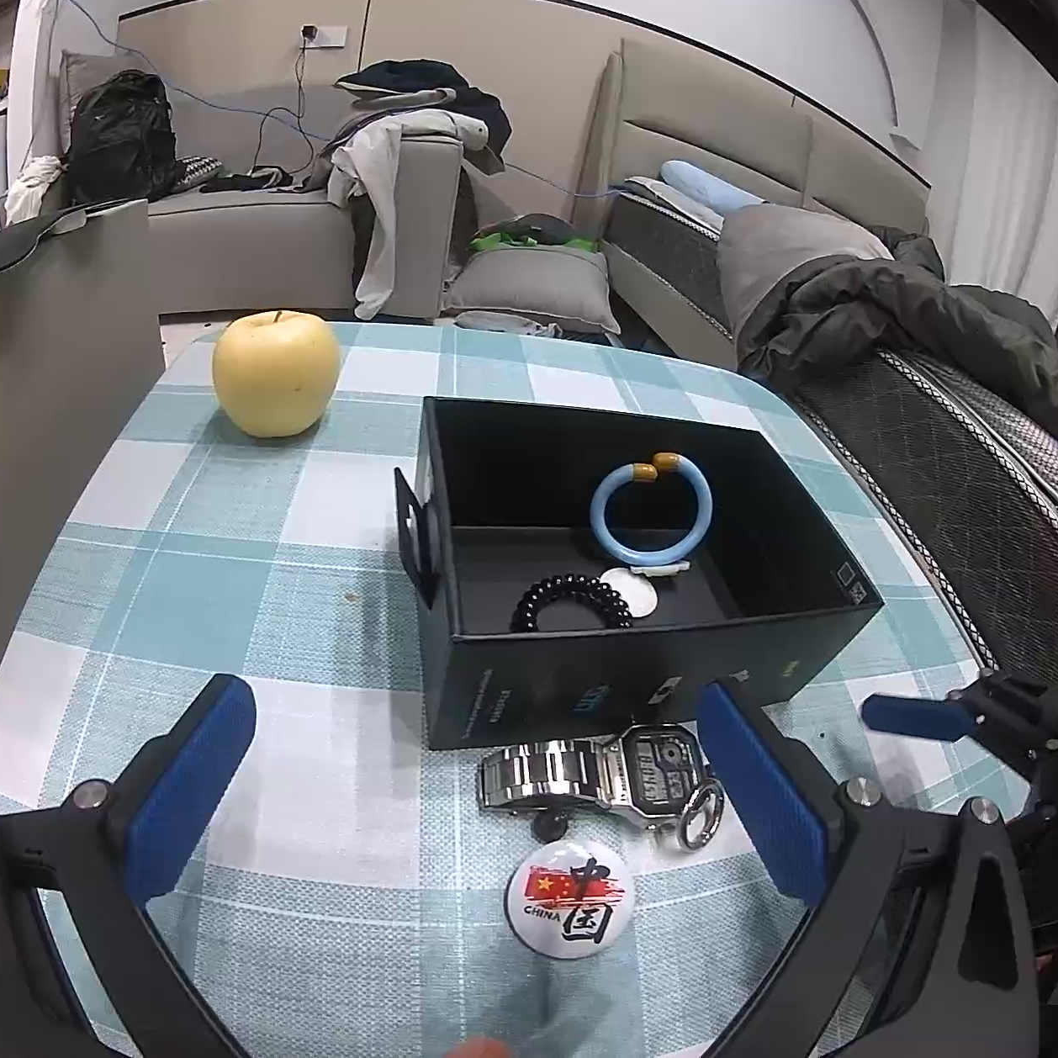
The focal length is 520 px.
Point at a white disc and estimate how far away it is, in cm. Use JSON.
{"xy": [634, 589], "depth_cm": 23.8}
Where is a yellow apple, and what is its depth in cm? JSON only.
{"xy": [274, 361], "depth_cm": 24.4}
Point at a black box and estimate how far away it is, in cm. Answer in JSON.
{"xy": [769, 600], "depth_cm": 22.3}
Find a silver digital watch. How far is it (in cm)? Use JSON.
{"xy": [648, 774], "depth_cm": 16.2}
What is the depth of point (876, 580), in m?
0.28
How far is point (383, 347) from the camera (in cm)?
39.4
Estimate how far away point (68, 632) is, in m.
0.17
